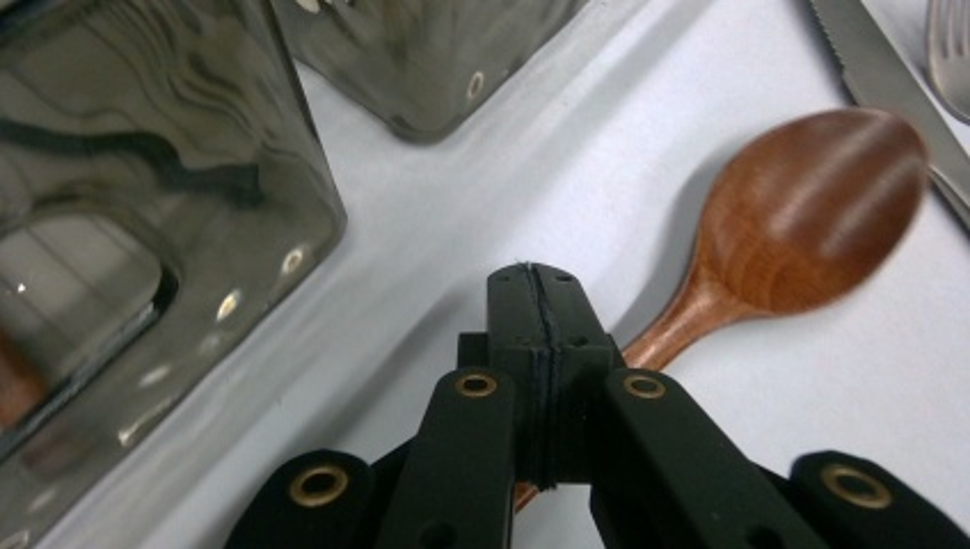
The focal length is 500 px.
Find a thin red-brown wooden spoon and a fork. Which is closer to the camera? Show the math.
Thin red-brown wooden spoon: pixel (817, 193), depth ≈ 11.9 cm
Fork: pixel (943, 74), depth ≈ 15.2 cm
Depths: 11.9 < 15.2
Answer: thin red-brown wooden spoon
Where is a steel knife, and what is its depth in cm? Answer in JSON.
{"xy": [884, 85], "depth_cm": 14.5}
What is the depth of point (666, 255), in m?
0.13
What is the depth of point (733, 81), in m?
0.15
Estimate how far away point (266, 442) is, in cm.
10.3
